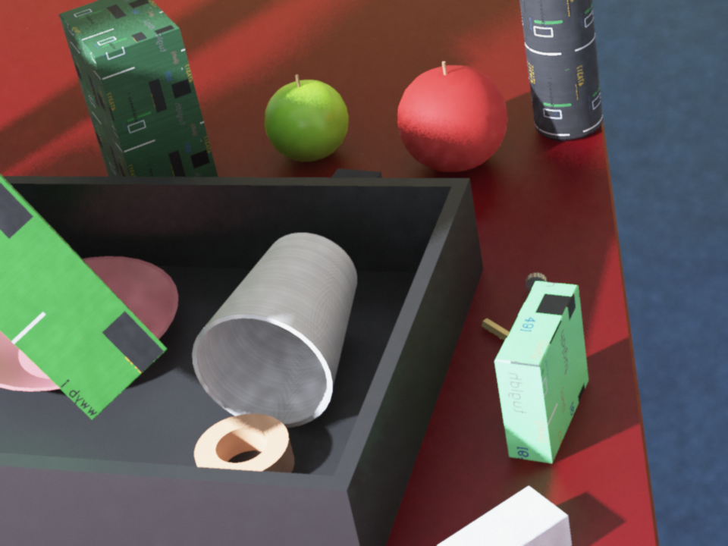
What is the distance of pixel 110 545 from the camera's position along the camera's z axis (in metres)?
0.886

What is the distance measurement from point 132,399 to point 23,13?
687 mm

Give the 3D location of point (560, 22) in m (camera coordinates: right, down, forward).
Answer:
(0.144, -0.184, 1.134)

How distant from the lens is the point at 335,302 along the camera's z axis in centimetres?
96.5

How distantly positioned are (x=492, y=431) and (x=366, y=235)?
199mm

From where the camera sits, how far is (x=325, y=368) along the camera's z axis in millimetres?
928

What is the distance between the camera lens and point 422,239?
1.063m

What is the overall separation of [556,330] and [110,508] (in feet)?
0.894

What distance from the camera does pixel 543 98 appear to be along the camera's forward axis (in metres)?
1.178

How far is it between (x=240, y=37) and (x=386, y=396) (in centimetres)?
65.9

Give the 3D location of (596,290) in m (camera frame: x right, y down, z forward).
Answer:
(0.156, 0.011, 1.036)

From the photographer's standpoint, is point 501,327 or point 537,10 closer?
point 501,327

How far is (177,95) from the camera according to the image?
1.145 m

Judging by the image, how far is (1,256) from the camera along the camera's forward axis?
82.5cm

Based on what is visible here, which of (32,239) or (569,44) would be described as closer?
(32,239)

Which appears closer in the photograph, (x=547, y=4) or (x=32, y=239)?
(x=32, y=239)

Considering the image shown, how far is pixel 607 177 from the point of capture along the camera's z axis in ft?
3.760

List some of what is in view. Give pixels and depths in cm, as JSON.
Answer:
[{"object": "box", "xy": [138, 89], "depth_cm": 112.9}]
